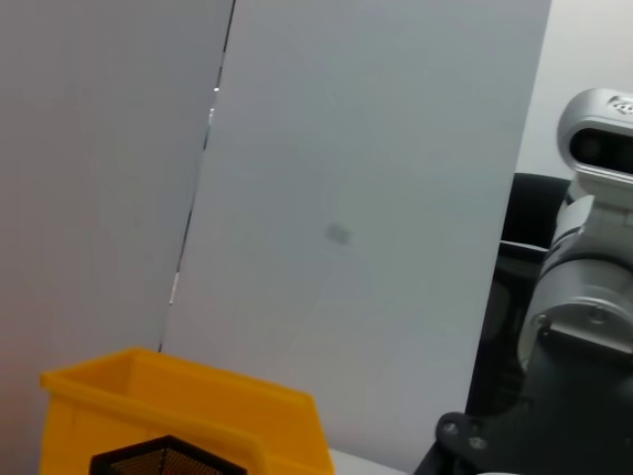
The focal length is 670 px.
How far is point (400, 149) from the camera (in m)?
0.848
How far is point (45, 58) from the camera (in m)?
0.559
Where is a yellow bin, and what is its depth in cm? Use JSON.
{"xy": [182, 414], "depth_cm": 49.2}
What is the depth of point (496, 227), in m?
0.832
